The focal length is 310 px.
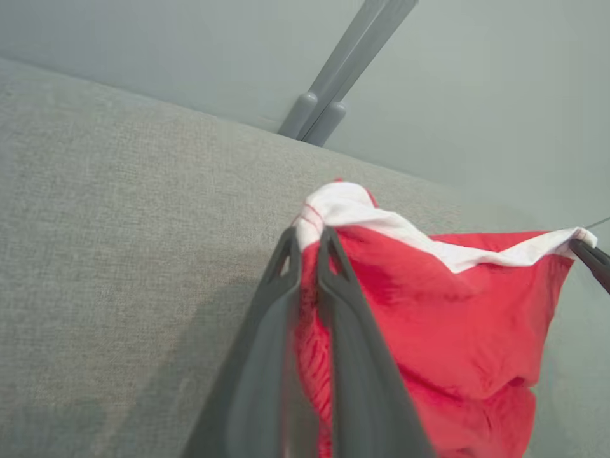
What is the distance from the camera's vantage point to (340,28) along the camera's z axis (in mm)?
492

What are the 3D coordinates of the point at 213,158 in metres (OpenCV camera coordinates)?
(-0.075, -0.058, 0.252)

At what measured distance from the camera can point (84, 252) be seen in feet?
0.554

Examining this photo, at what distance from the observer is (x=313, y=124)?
680 mm

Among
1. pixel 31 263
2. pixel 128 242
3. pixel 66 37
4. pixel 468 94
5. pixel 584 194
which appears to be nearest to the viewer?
pixel 31 263

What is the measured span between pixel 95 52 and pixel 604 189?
4.908 feet

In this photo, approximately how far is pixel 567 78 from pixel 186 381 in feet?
2.820

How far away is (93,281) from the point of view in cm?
16.5

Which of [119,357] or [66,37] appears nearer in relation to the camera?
[119,357]

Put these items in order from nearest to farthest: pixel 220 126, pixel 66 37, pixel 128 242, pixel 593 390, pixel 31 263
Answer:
pixel 31 263 < pixel 128 242 < pixel 220 126 < pixel 593 390 < pixel 66 37

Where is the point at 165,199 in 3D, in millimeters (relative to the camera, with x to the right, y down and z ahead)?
(-95, -20, 209)

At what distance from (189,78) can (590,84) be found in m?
0.829

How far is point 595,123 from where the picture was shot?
750 millimetres

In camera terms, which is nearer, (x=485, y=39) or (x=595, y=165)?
(x=485, y=39)

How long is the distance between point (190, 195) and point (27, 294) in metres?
0.108

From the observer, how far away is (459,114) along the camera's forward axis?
2.265 feet

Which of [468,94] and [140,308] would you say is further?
[468,94]

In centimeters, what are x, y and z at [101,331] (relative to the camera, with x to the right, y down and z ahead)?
(-10.4, 5.2, 15.6)

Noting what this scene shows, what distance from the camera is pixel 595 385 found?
0.372 m

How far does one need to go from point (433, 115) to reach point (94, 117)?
664 millimetres

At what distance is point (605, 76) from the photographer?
2.050 feet

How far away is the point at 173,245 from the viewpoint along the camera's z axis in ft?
0.640

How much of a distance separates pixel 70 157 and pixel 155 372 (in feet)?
0.476
